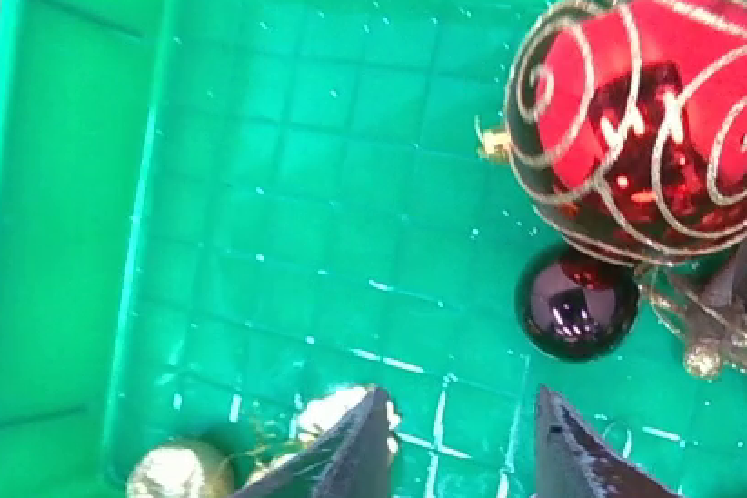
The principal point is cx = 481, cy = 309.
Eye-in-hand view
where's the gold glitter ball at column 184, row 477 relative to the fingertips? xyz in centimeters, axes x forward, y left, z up [10.2, 10.2, -3.9]
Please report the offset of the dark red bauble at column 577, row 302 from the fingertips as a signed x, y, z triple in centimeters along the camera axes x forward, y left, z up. [3.7, -2.9, 2.2]
